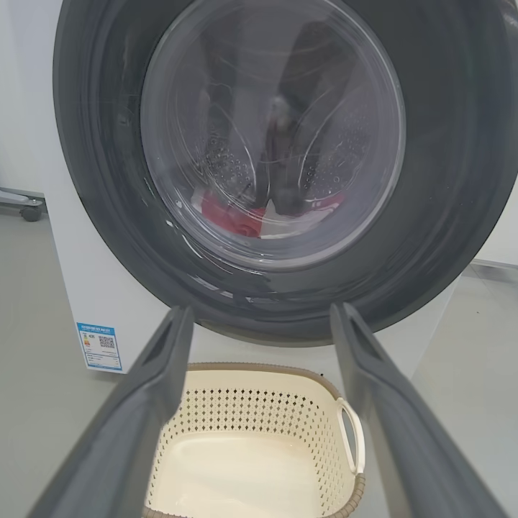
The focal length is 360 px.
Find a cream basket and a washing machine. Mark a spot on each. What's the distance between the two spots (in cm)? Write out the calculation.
Cream basket: at (254, 459), depth: about 52.5 cm
Washing machine: at (276, 139), depth: about 45.0 cm
Difference in the image plane: about 45.2 cm
Depth difference = 52.5 - 45.0 = 7.5 cm
Total distance = sqrt(difference in the image plane^2 + depth difference^2) = sqrt(45.2^2 + 7.5^2) = 45.8 cm
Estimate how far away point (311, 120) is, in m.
0.429
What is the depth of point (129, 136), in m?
0.402
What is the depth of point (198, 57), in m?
0.393
